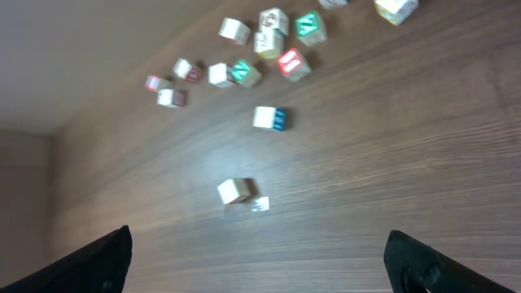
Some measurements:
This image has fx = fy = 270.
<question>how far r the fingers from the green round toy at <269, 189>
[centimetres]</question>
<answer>not found</answer>
